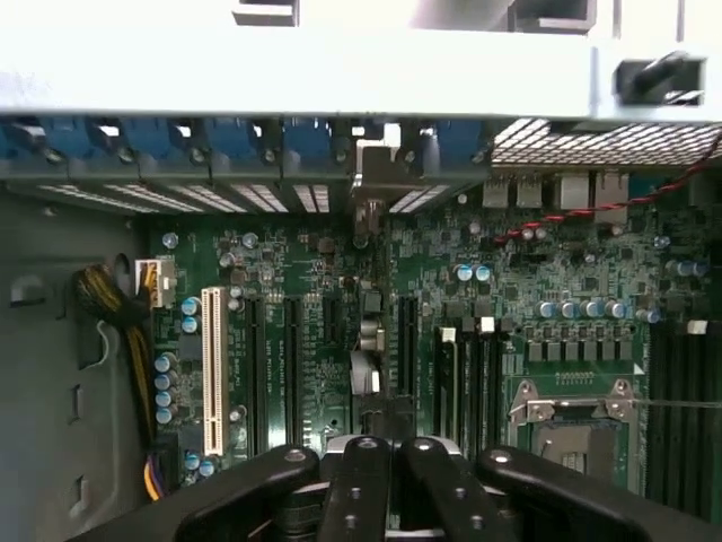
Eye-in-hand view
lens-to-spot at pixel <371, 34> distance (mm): 87
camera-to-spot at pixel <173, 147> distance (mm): 119
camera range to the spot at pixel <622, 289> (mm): 248
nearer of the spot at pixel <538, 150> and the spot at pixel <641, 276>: spot at pixel <538, 150>
